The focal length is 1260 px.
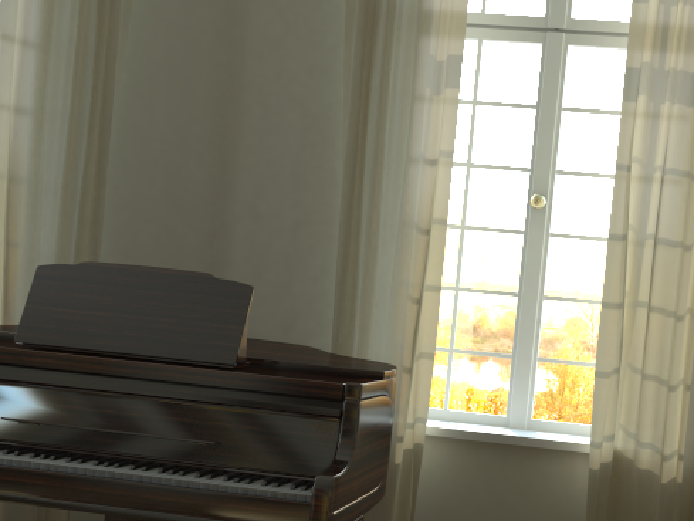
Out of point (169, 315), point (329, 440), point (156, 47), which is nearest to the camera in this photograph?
point (329, 440)

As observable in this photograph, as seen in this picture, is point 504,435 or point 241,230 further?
point 241,230

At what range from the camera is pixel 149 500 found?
11.8 feet

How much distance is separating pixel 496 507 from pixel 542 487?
0.75 feet

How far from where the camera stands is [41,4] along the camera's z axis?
5295 mm

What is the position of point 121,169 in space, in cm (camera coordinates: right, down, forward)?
(-97, -39, 565)

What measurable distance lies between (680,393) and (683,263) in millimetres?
547

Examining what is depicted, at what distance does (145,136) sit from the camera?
570 cm

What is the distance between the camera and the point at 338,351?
5.47 metres

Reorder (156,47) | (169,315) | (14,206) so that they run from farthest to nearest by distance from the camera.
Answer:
(156,47) → (14,206) → (169,315)

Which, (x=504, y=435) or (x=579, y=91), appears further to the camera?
(x=579, y=91)

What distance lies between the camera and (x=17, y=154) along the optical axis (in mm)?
5172

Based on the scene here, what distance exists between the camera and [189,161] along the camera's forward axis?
5805 mm

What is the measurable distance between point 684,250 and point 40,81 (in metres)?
2.70

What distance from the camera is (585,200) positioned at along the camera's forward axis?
577cm

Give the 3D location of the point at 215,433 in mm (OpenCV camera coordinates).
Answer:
(-390, 516, 3769)

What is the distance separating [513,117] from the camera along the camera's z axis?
5.87m

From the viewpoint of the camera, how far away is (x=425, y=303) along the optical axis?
5.44 metres

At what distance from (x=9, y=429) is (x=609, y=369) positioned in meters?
2.49

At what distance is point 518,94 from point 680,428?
5.74 ft

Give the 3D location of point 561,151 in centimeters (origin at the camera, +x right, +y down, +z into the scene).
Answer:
(99, -50, 581)

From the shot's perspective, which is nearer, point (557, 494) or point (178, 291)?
point (178, 291)

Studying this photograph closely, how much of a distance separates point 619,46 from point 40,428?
3.21 meters
